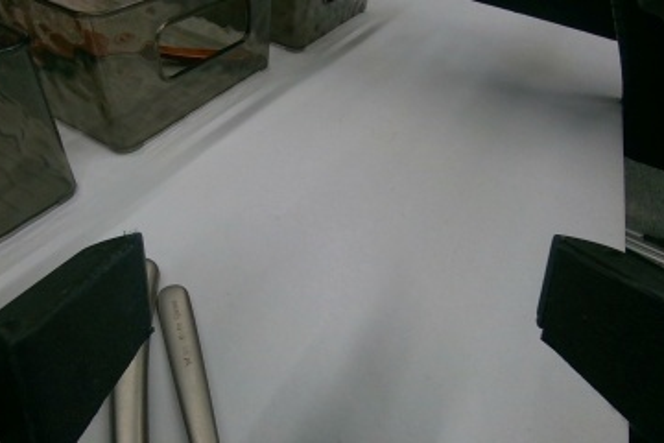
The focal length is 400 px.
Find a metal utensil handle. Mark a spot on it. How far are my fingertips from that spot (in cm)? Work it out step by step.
Where the fingertips would meet: at (342, 248), depth ≈ 11.4 cm
Metal utensil handle: at (176, 316), depth ≈ 16.5 cm
Forward = object depth - fingertip depth = 16.5 - 11.4 = 5.1 cm
Right of the fingertips ≈ -6.4 cm
Down from the fingertips ≈ 3.2 cm
Distance = sqrt(forward^2 + right^2 + down^2) = sqrt(5.1^2 + (-6.4)^2 + 3.2^2) = 8.8 cm
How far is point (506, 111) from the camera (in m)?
0.322
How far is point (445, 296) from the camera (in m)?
0.192
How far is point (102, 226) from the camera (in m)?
0.196
